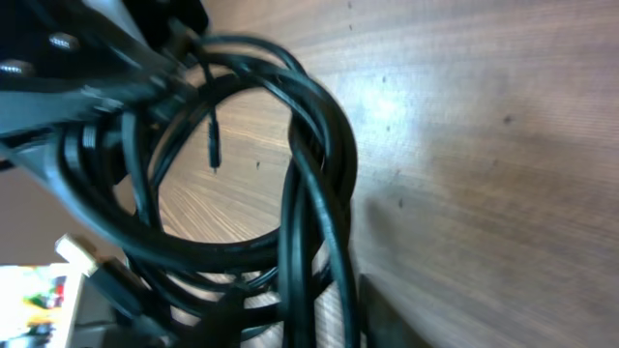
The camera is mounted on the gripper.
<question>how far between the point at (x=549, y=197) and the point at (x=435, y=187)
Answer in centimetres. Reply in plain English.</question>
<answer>The actual distance between the point at (x=549, y=197) and the point at (x=435, y=187) is close to 7.7 cm.</answer>
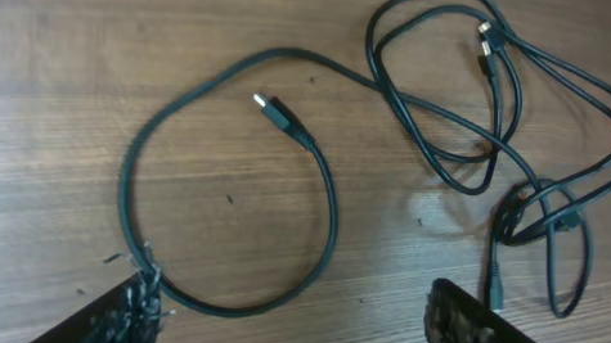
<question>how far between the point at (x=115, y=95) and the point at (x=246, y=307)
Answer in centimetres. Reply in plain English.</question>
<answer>The actual distance between the point at (x=115, y=95) and the point at (x=246, y=307) is close to 16.2 cm.</answer>
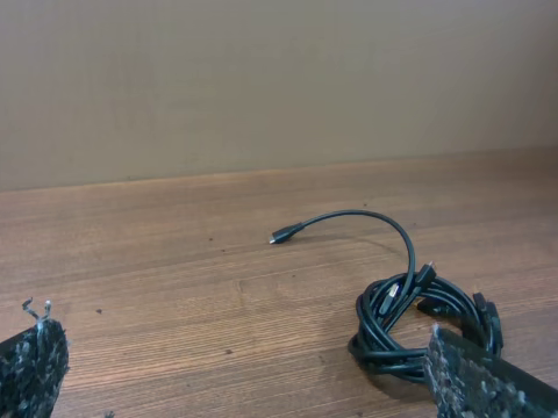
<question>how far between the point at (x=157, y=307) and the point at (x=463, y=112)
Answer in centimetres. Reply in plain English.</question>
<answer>The actual distance between the point at (x=157, y=307) and the point at (x=463, y=112) is close to 64.3 cm.</answer>
